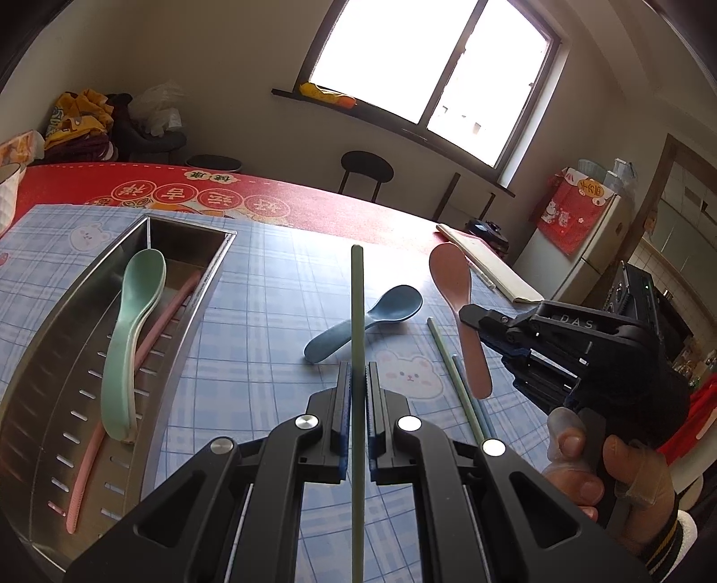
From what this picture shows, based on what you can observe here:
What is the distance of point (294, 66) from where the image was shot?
809 mm

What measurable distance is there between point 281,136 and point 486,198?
1247 mm

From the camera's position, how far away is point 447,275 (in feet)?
0.756

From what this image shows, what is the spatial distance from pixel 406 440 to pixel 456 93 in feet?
5.613

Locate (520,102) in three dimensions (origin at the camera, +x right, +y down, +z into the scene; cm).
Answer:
(110.3, -131.3, 125.3)

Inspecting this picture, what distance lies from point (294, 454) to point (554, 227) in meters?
1.987

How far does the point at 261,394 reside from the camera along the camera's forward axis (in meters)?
0.158

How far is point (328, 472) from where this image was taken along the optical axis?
0.212 ft

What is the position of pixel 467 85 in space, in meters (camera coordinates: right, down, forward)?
(0.635, -1.219, 1.141)

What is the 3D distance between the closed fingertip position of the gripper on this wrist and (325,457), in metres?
0.064

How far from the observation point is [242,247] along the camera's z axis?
0.897 ft

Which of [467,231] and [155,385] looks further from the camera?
[467,231]

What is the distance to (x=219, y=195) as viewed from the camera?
356 millimetres

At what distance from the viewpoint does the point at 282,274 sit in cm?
26.5

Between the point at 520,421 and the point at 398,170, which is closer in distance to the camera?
the point at 520,421

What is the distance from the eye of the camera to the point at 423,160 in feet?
4.150

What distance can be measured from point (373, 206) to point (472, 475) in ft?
1.836

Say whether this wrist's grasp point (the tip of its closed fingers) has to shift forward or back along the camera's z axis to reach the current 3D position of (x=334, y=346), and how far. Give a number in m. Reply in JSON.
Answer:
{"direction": "forward", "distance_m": 0.068}

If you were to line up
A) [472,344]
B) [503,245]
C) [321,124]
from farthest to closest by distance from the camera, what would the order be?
[503,245]
[321,124]
[472,344]

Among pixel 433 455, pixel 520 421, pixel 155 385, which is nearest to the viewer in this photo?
pixel 433 455

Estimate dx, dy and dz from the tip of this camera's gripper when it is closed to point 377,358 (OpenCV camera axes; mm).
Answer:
(18, 14, 93)

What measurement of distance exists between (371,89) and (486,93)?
2.473 feet

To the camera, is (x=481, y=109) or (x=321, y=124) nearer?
(x=321, y=124)

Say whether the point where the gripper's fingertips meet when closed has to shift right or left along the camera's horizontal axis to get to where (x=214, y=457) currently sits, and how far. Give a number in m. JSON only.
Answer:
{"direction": "left", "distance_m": 0.037}

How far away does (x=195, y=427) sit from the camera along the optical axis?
0.123m

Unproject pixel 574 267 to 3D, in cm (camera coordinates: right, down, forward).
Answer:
(135.5, -19.1, 131.4)

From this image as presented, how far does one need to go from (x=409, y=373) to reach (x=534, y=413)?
15.9cm
